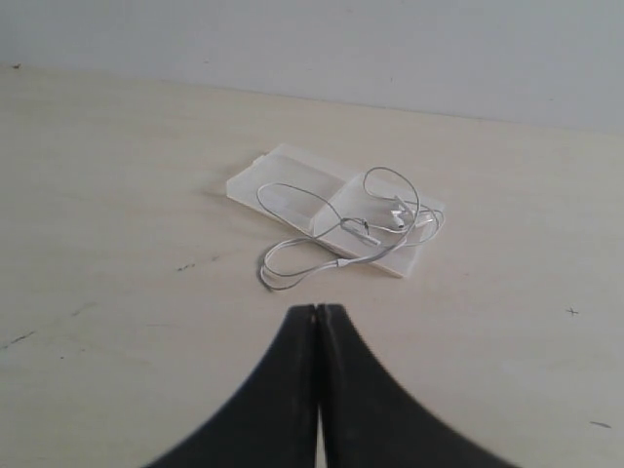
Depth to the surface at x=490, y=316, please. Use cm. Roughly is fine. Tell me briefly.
It's about 38 centimetres away.
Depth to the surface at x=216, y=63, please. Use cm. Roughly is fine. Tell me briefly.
It's about 63 centimetres away.
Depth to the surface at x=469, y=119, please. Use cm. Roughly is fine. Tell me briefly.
It's about 71 centimetres away.
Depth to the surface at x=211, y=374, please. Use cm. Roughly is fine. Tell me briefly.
It's about 30 centimetres away.
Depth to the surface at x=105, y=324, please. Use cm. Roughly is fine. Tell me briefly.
It's about 32 centimetres away.
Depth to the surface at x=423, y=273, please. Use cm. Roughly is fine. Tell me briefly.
It's about 41 centimetres away.
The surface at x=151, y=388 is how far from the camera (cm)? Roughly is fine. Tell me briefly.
Maybe 29 centimetres.
